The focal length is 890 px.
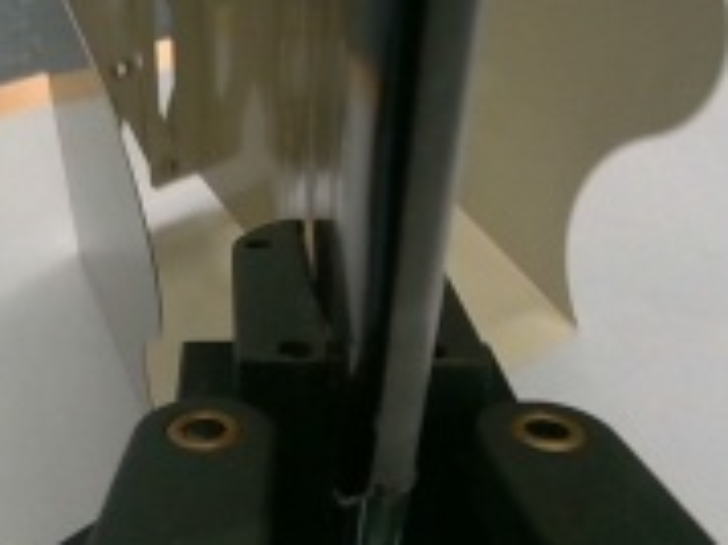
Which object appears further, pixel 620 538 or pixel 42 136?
pixel 42 136

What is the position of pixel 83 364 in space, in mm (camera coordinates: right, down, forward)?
(-117, 38, 355)

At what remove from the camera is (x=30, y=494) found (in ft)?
1.042

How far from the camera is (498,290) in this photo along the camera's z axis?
15.96 inches

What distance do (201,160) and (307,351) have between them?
304mm

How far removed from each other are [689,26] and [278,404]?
0.252 m

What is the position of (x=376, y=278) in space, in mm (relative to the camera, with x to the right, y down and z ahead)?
(1, 0, 64)

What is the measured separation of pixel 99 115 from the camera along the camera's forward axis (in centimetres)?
24.0

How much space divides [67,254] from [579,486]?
353 millimetres

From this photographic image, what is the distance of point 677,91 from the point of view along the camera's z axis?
0.305 meters

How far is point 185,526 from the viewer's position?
64 millimetres

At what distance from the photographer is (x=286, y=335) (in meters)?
0.088

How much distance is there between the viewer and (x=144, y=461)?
7.2 cm

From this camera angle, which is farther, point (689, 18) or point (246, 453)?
point (689, 18)

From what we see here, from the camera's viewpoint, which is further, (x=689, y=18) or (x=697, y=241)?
(x=697, y=241)

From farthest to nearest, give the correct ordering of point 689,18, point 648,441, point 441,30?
point 648,441 > point 689,18 > point 441,30

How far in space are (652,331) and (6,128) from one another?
32.4 centimetres

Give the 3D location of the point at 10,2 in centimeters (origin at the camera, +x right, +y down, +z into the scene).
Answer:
(-62.5, -47.8, 151.6)

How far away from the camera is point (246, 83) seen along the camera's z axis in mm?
338

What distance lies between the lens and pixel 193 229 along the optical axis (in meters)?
0.400

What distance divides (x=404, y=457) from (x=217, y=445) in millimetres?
16

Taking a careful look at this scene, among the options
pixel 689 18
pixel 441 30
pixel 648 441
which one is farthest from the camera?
pixel 648 441

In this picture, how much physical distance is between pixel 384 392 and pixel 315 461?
18 mm
